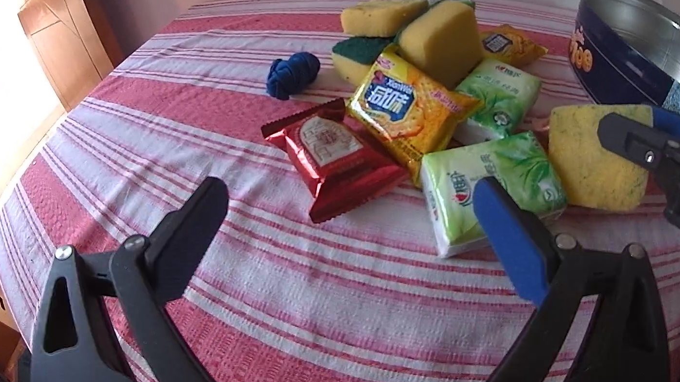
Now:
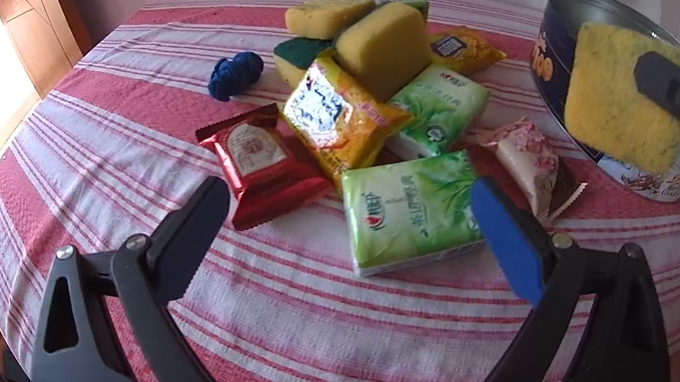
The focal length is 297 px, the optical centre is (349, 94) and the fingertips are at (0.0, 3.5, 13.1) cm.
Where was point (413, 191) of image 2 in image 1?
[493, 168]
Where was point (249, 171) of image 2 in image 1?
[327, 161]
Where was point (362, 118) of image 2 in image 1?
[435, 106]
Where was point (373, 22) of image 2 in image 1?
[433, 18]
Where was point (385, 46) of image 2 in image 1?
[447, 40]
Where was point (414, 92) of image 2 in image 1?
[475, 82]
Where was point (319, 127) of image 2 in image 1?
[392, 117]
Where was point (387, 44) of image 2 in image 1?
[448, 38]
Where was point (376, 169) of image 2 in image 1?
[457, 151]
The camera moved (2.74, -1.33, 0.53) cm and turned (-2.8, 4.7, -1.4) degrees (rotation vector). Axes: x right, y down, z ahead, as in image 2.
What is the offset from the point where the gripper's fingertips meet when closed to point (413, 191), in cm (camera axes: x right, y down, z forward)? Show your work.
Match in image 1: (493, 168)
Lens distortion: too large to triangulate
Depth by eye ≈ 12.7 cm
Right of the camera ≈ 2.9 cm
Down from the camera ≈ 4.4 cm
Offset = (right, down, depth) - fingertips = (2.9, 4.4, 12.7) - (0.0, 3.5, 13.1) = (2.9, 0.9, -0.4) cm
Between the fingers? maybe
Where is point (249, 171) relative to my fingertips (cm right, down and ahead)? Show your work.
Match in image 1: (327, 161)
Lens distortion: too large to triangulate
Depth by eye ≈ 14.3 cm
Right of the camera ≈ -5.2 cm
Down from the camera ≈ 4.0 cm
Offset = (right, down, depth) - fingertips = (-5.2, 4.0, 14.3) - (0.0, 3.5, 13.1) = (-5.2, 0.5, 1.2) cm
Between the fingers? no
